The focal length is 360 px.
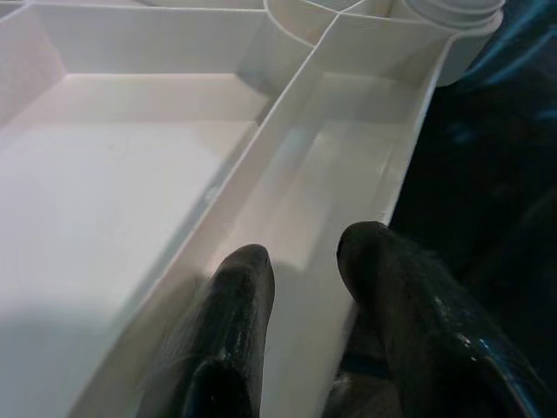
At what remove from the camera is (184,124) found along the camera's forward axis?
7.36 inches

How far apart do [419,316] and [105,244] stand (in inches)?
4.82

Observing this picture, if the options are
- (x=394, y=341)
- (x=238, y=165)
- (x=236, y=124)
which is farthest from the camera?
(x=236, y=124)

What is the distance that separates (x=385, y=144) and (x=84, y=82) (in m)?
0.175

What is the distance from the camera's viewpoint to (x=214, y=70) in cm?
21.1

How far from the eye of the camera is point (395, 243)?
82mm

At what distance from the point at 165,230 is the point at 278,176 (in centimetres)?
5.5

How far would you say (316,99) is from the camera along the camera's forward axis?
20.1cm

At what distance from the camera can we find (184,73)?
0.213 meters

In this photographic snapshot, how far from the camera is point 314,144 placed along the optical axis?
0.595 feet

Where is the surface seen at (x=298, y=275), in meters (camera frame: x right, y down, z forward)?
(0.006, 0.025, 0.131)

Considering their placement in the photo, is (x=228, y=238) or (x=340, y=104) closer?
(x=228, y=238)

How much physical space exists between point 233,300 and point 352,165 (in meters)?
0.122

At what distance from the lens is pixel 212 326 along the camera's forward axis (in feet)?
0.202

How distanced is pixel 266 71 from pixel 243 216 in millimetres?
103

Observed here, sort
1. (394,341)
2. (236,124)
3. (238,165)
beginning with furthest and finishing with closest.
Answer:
(236,124)
(238,165)
(394,341)

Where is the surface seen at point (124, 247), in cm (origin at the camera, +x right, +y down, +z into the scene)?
(-6.3, 1.6, 13.9)

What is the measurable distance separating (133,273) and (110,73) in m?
0.139

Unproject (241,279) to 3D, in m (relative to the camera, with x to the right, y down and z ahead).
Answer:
(-0.008, 0.015, 0.074)

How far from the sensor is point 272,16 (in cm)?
19.2

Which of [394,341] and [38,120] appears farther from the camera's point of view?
[38,120]

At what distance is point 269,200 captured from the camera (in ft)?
0.508
